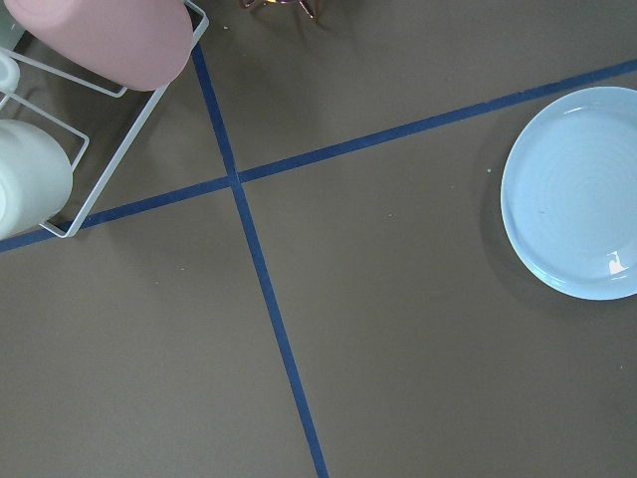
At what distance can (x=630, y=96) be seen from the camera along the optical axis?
403 mm

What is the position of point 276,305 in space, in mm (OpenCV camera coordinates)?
(-39, 57, 418)

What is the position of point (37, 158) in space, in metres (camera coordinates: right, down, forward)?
(-0.175, -0.052, 0.287)

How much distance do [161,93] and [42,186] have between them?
15.2 cm

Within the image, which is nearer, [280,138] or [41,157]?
[41,157]

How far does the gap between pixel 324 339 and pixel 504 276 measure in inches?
6.83

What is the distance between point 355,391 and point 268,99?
0.902 ft

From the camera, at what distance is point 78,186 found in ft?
1.325

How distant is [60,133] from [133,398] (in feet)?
0.797

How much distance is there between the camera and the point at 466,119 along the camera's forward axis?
16.23 inches

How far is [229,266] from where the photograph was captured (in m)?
0.414

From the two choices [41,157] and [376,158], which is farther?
[376,158]

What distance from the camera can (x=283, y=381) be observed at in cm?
42.3

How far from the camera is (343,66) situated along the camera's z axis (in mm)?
405

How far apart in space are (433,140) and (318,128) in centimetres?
10.3

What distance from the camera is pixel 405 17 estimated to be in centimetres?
40.3

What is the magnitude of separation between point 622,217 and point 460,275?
158 millimetres

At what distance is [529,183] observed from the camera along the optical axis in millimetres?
416

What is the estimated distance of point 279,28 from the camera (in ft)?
1.313

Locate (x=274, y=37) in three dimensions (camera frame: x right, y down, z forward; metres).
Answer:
(-0.039, -0.177, 0.401)

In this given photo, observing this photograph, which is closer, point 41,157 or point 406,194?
point 41,157
